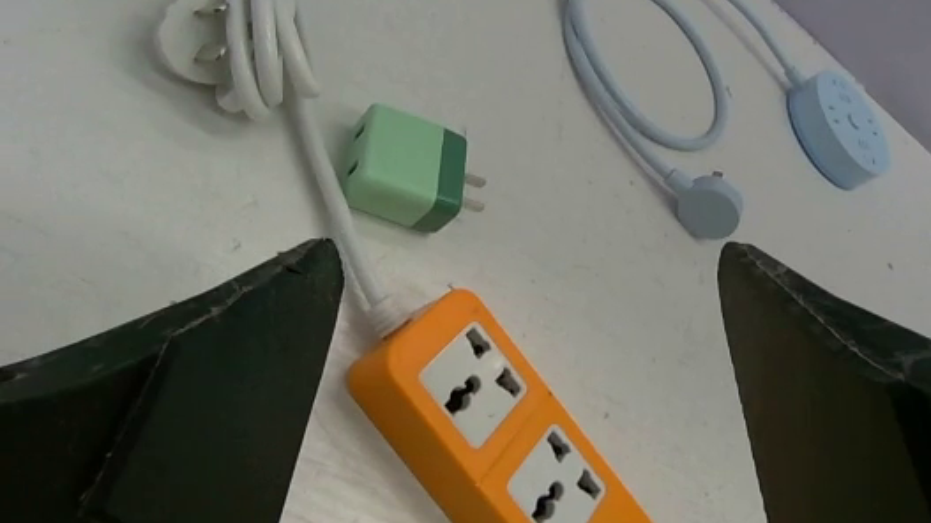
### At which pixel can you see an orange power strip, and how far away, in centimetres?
x=511, y=456, 24.4 cm

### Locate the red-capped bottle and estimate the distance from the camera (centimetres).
no red-capped bottle in view

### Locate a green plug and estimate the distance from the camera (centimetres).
x=408, y=166, 27.8 cm

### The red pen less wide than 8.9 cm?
red pen not found

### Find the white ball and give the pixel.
no white ball in view

